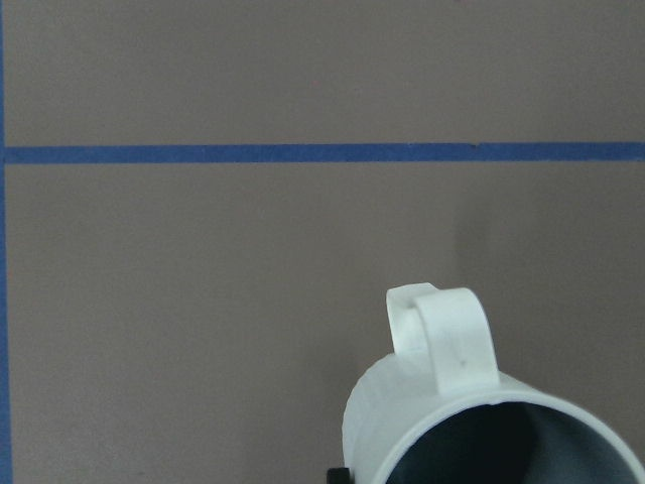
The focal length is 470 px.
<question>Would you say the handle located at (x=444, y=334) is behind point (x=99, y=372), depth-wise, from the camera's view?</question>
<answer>nope</answer>
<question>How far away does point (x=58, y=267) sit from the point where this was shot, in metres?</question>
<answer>about 0.266 metres</answer>
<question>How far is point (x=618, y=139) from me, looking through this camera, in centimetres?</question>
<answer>about 24.2 centimetres</answer>
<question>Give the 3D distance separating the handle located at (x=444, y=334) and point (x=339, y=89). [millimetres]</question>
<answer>about 161 millimetres</answer>
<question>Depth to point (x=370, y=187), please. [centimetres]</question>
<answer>about 25.2 centimetres</answer>
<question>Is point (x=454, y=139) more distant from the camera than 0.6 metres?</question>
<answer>nope</answer>
